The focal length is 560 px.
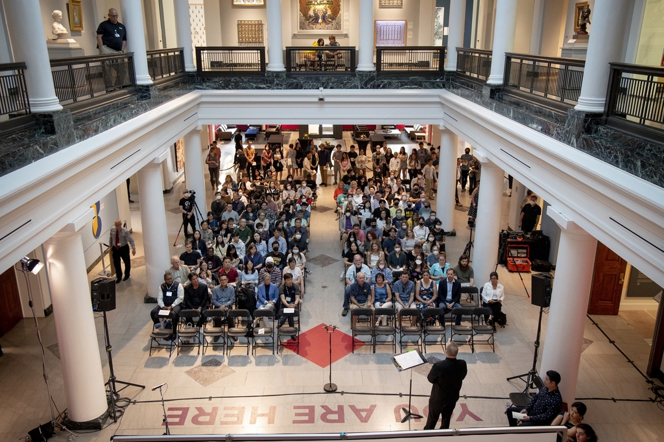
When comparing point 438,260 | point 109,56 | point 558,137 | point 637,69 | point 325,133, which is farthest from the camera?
point 325,133

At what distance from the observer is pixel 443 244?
533 inches

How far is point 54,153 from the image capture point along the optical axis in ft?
23.0

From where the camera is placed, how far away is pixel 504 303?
42.5 ft

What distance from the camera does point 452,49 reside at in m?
15.9

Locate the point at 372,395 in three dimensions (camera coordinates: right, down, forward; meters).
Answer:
(0.70, 3.01, 9.58)

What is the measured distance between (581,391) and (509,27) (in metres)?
7.19

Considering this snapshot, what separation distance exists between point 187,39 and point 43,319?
28.2 feet

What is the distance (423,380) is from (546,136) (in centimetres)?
478

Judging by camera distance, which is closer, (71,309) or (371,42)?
(71,309)

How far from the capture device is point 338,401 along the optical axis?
942cm

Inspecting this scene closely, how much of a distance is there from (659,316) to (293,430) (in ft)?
22.5

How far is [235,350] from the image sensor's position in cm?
1109

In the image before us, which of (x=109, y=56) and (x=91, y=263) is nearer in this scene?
(x=109, y=56)

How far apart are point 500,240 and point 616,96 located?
26.4 feet

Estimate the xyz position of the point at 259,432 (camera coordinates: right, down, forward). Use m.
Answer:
(-1.14, 3.31, 8.69)

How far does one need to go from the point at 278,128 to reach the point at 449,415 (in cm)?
2615

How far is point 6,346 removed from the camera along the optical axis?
442 inches

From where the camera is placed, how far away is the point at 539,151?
8.41 metres

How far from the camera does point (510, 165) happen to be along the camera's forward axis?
33.2ft

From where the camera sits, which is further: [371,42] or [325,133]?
[325,133]

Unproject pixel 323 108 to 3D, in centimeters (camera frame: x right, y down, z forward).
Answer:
(-23, -325, 1606)

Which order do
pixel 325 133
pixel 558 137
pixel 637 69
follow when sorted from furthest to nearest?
pixel 325 133, pixel 558 137, pixel 637 69
